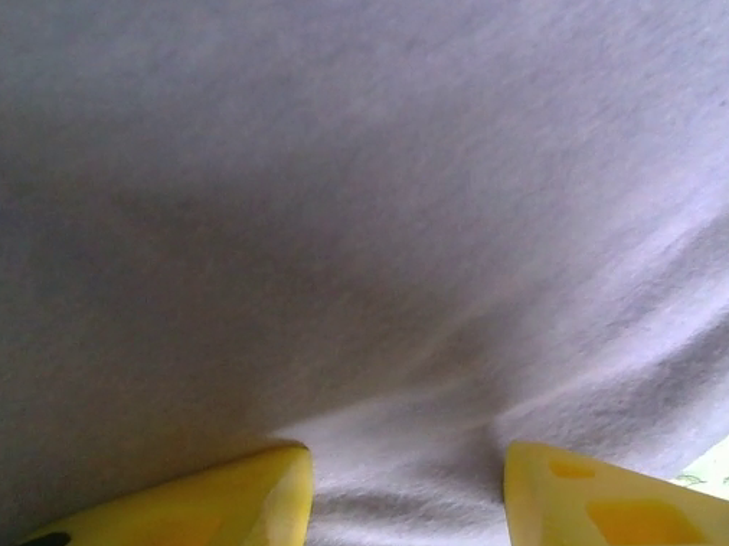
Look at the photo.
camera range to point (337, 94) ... 6.4 cm.
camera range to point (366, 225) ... 7.3 cm.
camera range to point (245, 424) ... 7.9 cm.
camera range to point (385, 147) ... 7.0 cm.
